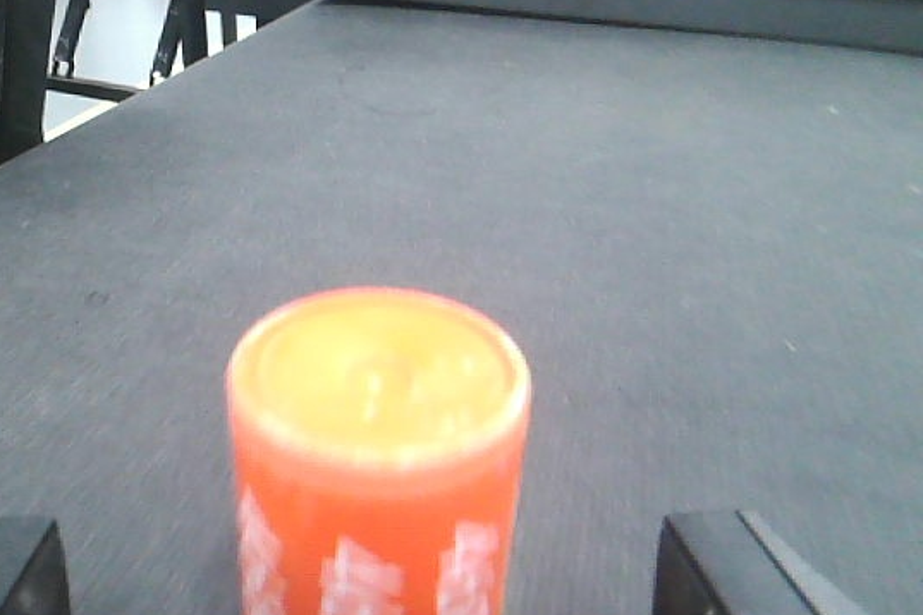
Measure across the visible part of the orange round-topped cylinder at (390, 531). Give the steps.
Real size ≈ 3.7 cm
Opposite edges: (239, 531), (511, 531)
Size in pixels = 511 - 239 = 272 px
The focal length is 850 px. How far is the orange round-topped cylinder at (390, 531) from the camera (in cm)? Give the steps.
Distance = focal length × real size / size in pixels = 850 × 3.7 / 272 = 11.6 cm
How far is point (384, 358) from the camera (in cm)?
13.5
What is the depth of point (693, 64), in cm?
54.8
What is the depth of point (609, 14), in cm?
64.4
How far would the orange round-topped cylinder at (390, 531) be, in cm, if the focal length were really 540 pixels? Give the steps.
Distance = focal length × real size / size in pixels = 540 × 3.7 / 272 = 7.3 cm
